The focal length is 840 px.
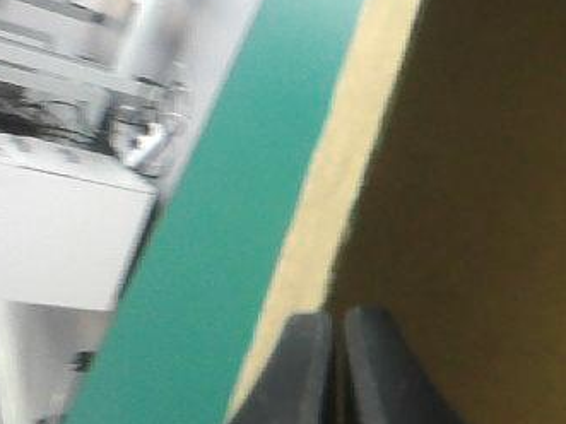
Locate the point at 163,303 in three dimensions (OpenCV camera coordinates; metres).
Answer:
(-0.096, 0.073, 0.694)

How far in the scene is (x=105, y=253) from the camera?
247.0 cm

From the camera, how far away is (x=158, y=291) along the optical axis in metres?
0.705

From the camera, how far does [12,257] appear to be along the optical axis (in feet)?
7.735

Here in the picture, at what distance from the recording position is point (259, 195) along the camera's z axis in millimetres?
597

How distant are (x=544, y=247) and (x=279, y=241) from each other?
377mm

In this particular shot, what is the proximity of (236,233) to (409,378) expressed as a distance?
0.518m

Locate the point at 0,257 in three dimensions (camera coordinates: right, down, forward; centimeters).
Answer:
(-75.4, 11.8, 234.3)

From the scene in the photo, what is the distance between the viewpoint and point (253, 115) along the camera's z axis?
629mm

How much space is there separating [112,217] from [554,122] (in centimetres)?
231.1

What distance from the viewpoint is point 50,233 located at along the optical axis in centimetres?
237.4

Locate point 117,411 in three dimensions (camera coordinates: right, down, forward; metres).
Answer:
(-0.136, 0.163, 0.724)

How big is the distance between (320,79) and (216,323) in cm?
19.0

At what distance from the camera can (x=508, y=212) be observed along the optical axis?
0.185m

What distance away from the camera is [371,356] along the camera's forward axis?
0.330ft

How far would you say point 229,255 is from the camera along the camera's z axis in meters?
0.615

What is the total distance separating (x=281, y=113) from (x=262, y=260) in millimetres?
105
